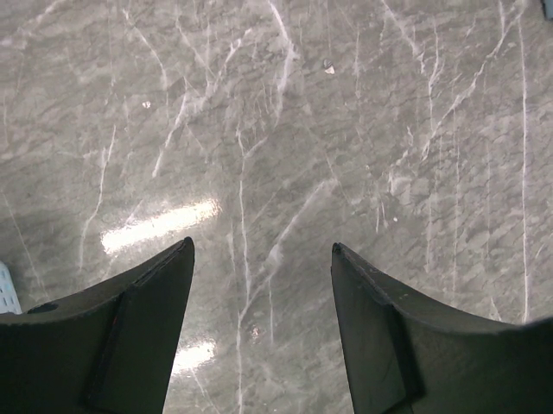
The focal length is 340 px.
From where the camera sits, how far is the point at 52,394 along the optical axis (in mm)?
61

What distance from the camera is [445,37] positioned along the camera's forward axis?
34.6 centimetres

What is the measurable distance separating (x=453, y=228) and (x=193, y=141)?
0.264 m

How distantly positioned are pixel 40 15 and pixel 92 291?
33.2 cm

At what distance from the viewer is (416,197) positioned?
0.330 meters

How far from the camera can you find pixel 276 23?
326 mm

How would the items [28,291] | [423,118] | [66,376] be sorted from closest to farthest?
[66,376], [28,291], [423,118]

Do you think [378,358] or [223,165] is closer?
[378,358]

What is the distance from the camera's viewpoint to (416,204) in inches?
12.97

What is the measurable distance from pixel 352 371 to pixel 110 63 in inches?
12.68

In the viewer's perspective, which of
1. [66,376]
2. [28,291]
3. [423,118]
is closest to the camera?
[66,376]

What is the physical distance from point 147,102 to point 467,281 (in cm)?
35.1

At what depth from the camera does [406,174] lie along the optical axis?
331 millimetres

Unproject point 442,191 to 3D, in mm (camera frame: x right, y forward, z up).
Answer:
(166, 334, 17)

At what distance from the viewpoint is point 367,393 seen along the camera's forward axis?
93mm

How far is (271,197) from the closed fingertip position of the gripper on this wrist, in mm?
167

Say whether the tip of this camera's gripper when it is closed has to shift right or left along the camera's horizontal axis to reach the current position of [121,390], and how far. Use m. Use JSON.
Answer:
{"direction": "left", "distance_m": 0.032}

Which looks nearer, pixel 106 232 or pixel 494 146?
pixel 106 232

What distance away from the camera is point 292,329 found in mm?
308

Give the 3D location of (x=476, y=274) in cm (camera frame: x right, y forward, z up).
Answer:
(19.9, 33.2, -6.5)

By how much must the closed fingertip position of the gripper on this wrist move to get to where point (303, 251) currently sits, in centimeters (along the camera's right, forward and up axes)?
(3.2, 16.4, -2.1)

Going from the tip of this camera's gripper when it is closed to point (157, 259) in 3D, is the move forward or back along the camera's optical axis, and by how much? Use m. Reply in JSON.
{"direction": "back", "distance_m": 0.031}

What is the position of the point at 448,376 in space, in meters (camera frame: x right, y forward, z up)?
(0.029, 0.055, -0.028)

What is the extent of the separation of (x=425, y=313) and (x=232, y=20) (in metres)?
0.329

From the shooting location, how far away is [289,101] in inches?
12.69

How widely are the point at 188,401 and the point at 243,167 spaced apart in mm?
213

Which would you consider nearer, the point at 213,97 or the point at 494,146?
the point at 213,97
